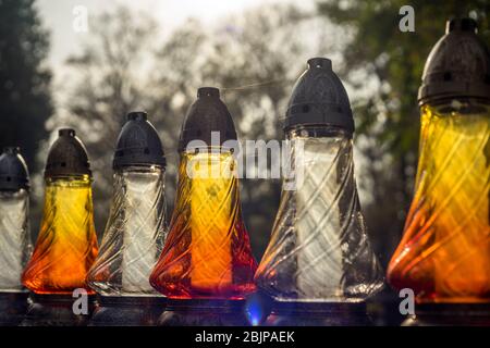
Compute the depth of the tall clear lantern near (320,203) in camera coordinates.
Options: 15 inches | 10 inches | 40 inches | 25 inches
=> 40 inches
Where along the depth axis is the black plastic lid near (319,99), counting from the camera?
Options: 62 inches | 40 inches
=> 40 inches
The small lantern near (205,222) is how far from the camera?
Options: 43 inches | 60 inches
=> 43 inches
Say the depth of the spot at pixel (303,96).
Options: 143 inches | 61 inches | 40 inches | 93 inches
=> 40 inches
